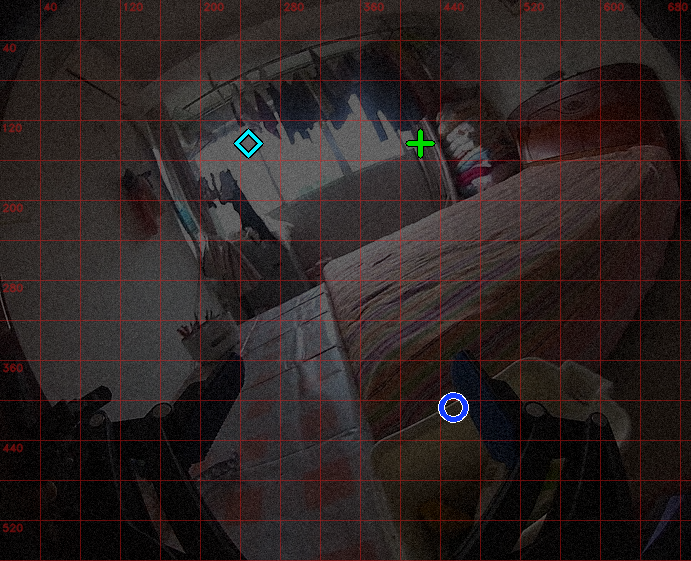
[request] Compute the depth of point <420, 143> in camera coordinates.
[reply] 2615mm.
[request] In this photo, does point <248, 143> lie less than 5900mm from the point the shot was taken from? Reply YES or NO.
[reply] YES.
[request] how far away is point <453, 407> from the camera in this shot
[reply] 227mm.
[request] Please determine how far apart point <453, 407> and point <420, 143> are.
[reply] 3007mm.
